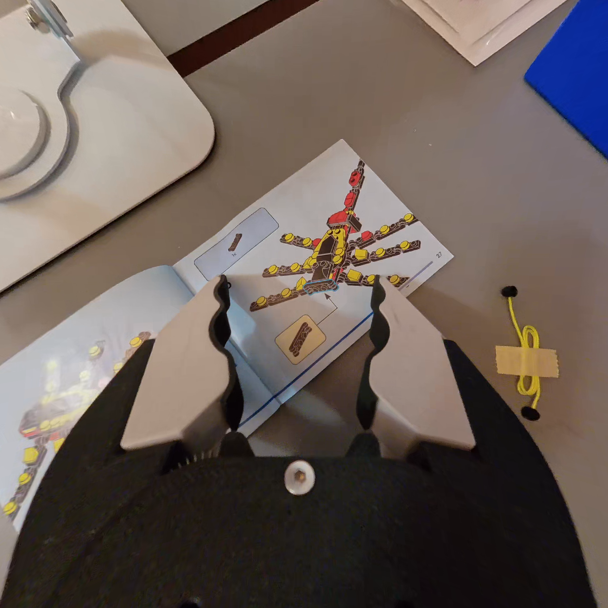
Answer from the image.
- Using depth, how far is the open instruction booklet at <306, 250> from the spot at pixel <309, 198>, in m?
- It comes to 0.033 m.
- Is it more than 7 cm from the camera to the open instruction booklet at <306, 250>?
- Yes
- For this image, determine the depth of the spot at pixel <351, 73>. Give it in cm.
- I'd say 17.3 cm.
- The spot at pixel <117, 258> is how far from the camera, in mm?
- Maybe 152 mm.
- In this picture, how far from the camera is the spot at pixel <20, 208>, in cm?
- It's roughly 15.2 cm from the lens.
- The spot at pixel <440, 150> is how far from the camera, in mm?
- Approximately 166 mm.
